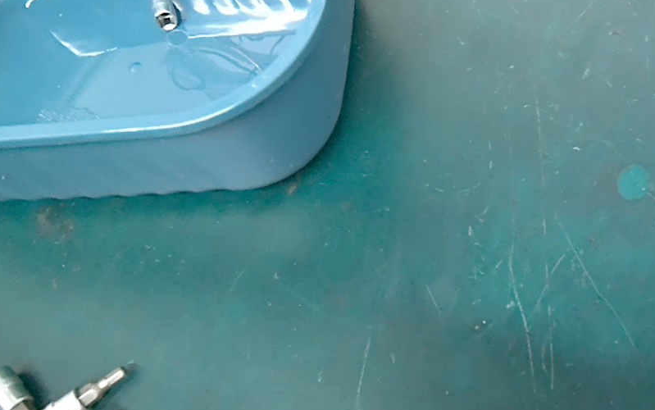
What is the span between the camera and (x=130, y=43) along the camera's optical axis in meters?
0.316

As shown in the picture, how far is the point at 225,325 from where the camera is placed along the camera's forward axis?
0.229m

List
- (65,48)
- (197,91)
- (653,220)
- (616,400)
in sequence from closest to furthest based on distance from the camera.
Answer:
(616,400) < (653,220) < (197,91) < (65,48)

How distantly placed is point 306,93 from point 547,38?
0.126 m

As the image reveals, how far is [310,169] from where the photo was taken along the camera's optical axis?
25.4cm

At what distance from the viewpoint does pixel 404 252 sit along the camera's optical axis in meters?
0.223

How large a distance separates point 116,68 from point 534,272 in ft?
0.767

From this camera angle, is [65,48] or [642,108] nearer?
[642,108]

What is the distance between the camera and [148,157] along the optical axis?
0.220m

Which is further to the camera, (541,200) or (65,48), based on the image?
(65,48)

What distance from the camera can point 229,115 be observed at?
0.192 meters

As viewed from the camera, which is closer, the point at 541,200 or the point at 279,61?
the point at 279,61

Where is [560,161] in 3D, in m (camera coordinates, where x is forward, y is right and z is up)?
(0.224, 0.100, 0.018)

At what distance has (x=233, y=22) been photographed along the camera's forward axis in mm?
305

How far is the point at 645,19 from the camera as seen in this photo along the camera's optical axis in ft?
0.809

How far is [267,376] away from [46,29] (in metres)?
0.236

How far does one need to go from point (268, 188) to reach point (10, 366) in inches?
4.83

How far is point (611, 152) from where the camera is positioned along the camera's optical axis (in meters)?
0.220

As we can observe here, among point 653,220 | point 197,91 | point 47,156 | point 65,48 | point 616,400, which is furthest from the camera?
point 65,48

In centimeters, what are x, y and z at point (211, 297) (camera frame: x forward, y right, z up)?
(23.7, -4.5, -3.5)

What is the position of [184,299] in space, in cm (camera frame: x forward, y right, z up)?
(23.9, -5.7, -3.6)

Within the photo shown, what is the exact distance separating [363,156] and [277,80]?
68 mm

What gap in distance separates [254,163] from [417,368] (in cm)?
9.8
